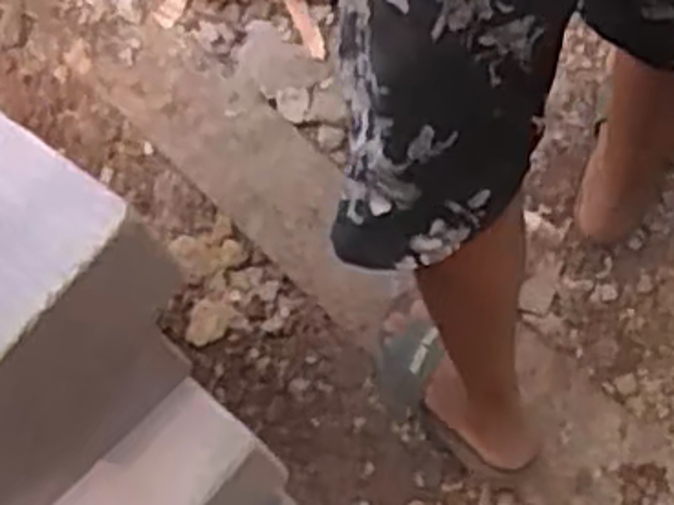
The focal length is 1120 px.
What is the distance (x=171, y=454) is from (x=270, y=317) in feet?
2.47

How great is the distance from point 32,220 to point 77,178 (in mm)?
34

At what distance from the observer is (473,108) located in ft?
2.72

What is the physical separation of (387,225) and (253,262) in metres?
0.73

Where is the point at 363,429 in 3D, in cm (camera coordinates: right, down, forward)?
(4.0, 22.3, 146.2)

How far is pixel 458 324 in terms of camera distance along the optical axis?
3.791 ft

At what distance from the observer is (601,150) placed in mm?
1442

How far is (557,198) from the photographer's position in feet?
4.93

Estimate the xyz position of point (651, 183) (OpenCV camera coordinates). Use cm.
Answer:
(41.0, -8.9, 142.0)

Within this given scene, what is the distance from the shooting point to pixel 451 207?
0.89m

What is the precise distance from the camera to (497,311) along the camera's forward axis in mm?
1135

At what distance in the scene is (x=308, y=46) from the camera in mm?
1703

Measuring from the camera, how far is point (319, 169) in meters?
1.61

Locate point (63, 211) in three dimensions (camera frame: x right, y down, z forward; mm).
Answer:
(-149, -24, 660)

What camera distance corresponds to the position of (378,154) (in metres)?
0.82
